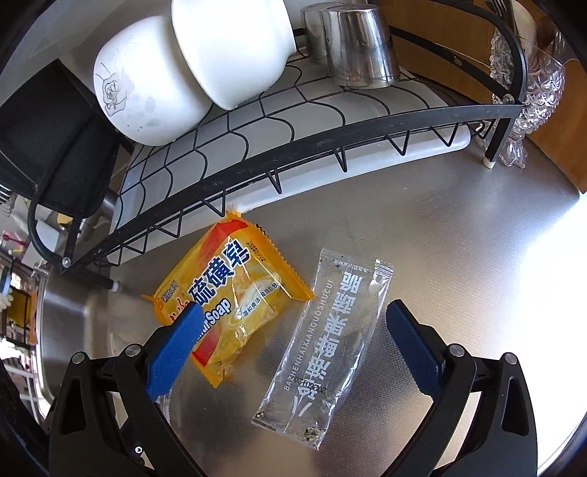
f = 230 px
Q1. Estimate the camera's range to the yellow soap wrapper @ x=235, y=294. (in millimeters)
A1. 120 mm

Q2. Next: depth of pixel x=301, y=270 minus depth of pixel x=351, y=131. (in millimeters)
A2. 58 mm

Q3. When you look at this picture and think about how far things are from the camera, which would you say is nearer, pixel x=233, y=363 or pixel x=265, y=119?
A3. Pixel x=233, y=363

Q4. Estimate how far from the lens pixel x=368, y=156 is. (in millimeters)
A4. 136 mm

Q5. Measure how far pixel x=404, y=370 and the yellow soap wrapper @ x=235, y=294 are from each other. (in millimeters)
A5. 108 mm

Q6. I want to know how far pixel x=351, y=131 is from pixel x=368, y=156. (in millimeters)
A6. 55 mm

